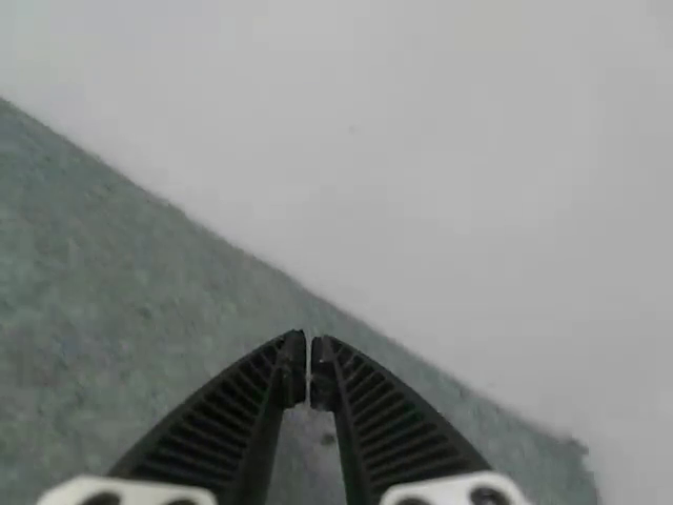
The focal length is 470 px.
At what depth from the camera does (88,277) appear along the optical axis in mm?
256

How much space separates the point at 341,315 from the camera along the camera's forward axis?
0.375m

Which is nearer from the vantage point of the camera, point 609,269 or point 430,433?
point 430,433

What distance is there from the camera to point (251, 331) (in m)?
0.308

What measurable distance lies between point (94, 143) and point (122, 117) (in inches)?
1.14

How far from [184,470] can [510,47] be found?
0.903 ft

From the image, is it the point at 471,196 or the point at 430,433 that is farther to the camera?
the point at 471,196

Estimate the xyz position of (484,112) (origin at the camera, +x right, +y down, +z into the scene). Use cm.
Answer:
(8.7, -8.9, 29.8)

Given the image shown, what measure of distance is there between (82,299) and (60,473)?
83 millimetres

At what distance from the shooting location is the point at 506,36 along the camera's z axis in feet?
0.882

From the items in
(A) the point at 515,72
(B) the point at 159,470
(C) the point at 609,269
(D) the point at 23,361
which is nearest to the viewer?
(B) the point at 159,470

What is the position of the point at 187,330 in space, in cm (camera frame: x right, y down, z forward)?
(-9.1, 4.4, 27.3)

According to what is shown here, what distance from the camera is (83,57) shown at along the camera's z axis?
0.310 m

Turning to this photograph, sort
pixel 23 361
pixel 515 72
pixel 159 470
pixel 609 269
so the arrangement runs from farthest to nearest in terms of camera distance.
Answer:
pixel 609 269, pixel 515 72, pixel 23 361, pixel 159 470

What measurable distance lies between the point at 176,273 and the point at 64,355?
2.95 inches

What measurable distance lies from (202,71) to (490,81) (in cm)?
18.2

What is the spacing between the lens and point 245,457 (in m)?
0.084

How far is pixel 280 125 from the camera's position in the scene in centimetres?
32.9

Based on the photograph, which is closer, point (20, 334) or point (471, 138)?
point (20, 334)

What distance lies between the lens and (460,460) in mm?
81

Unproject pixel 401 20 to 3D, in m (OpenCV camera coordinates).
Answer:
(0.032, -0.133, 0.272)

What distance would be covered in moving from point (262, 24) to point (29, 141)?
0.160 metres

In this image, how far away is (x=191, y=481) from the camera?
3.06 inches
